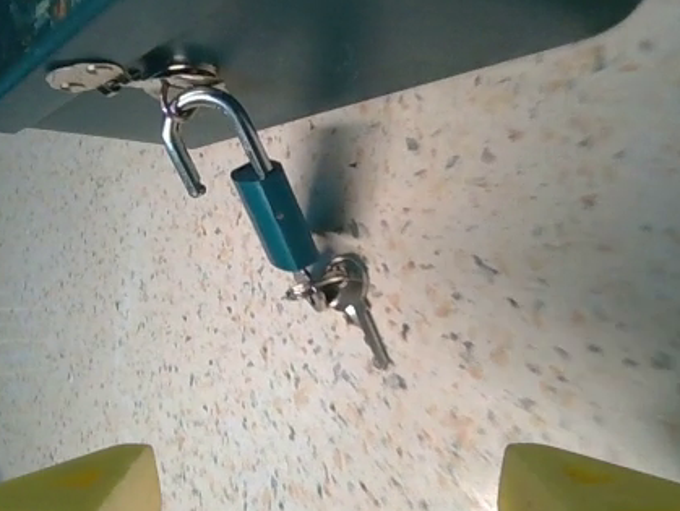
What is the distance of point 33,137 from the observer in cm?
38.9

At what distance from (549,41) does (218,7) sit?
0.059 metres

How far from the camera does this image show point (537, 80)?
121mm

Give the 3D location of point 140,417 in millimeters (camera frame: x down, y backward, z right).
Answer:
(65, -253, -80)

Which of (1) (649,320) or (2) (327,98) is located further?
(2) (327,98)

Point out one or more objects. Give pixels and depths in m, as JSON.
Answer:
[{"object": "key", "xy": [357, 315], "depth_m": 0.157}, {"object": "padlock", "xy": [271, 223], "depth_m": 0.149}]

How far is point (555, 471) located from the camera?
0.266 feet

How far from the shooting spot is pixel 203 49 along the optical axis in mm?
119

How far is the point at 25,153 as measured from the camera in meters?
0.401

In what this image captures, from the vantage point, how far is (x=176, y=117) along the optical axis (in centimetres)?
14.0

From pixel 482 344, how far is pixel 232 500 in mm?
110

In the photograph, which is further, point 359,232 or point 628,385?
point 359,232

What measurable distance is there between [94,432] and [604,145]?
0.261 m

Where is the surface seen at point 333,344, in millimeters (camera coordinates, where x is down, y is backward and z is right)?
(23, -164, -2)

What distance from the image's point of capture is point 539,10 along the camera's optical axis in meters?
0.100

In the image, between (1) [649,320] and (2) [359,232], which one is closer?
(1) [649,320]

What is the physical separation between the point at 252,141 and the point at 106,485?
3.32 inches

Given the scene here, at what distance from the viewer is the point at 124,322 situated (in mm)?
268
